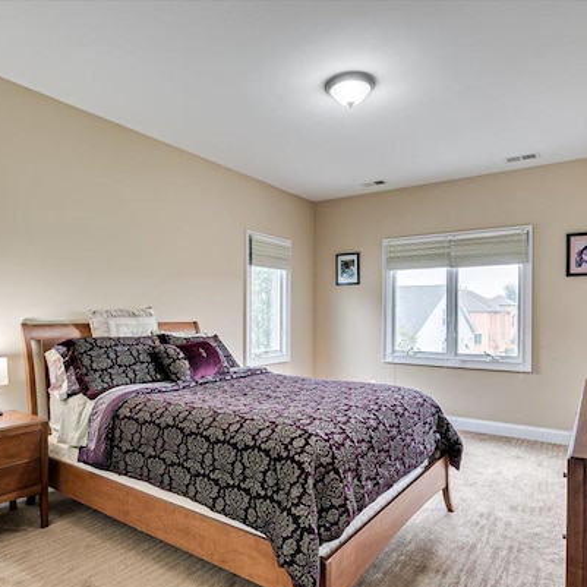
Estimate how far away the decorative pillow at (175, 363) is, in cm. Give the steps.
Endpoints: (161, 344), (184, 382)
Physical size ~ 30.5 cm
Size in the image = sqrt((184 - 161)**2 + (382 - 344)**2) = 44 px
Focal length ~ 450 px
Distance from the camera = focal length * physical size / size in the image = 450 * 30.5 / 44 = 311.9 cm
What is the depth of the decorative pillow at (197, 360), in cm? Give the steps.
Endpoints: (194, 341), (211, 376)
Physical size ~ 28.9 cm
Size in the image = sqrt((211 - 194)**2 + (376 - 341)**2) = 39 px
Distance from the camera = focal length * physical size / size in the image = 450 * 28.9 / 39 = 333.5 cm
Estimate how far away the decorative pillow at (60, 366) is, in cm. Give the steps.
Endpoints: (56, 344), (66, 399)
Physical size ~ 35.2 cm
Size in the image = sqrt((66 - 56)**2 + (399 - 344)**2) = 56 px
Distance from the camera = focal length * physical size / size in the image = 450 * 35.2 / 56 = 282.9 cm
